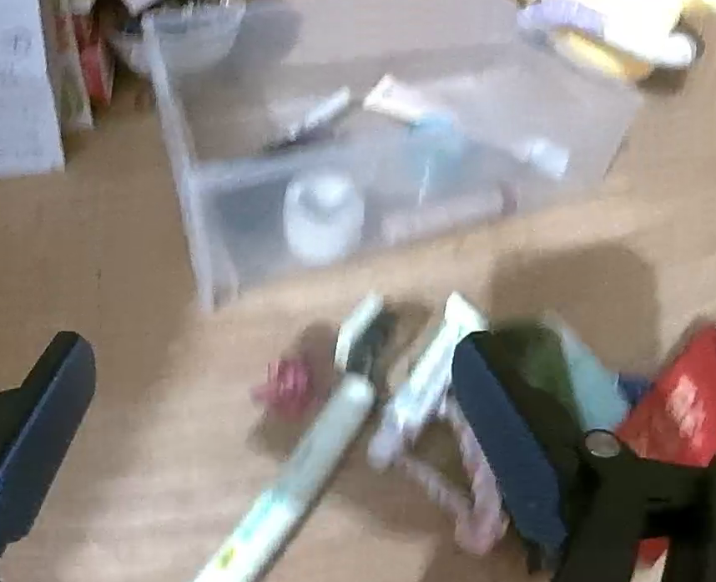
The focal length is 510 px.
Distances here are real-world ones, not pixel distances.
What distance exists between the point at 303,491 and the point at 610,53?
1.274 feet

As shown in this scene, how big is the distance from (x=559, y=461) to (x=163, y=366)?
0.566ft

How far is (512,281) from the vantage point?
25.6 centimetres

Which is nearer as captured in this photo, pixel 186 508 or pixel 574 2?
pixel 186 508

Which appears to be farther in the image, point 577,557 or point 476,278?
point 476,278

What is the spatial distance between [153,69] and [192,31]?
75 millimetres

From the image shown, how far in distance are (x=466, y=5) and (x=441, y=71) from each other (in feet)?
0.19

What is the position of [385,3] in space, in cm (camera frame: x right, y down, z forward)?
(2.4, -18.8, 30.4)

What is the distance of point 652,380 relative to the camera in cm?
22.3

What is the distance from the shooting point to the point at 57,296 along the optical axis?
218 millimetres

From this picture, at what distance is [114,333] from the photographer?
211 mm

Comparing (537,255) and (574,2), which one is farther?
(574,2)

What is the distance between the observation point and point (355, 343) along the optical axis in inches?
7.44

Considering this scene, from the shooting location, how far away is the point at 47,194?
0.848 ft

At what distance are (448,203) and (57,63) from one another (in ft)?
0.81

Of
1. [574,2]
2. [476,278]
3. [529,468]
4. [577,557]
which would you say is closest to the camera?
[577,557]

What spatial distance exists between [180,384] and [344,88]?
0.790ft

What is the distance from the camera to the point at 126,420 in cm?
18.8

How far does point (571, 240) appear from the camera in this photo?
0.915 ft

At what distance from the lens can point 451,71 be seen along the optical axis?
0.37 m

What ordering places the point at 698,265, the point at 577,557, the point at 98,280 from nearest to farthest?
the point at 577,557, the point at 98,280, the point at 698,265

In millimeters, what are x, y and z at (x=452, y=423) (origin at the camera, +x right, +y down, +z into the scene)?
(40, 55, 204)

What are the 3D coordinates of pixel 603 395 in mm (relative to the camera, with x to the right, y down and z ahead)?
(106, 48, 200)
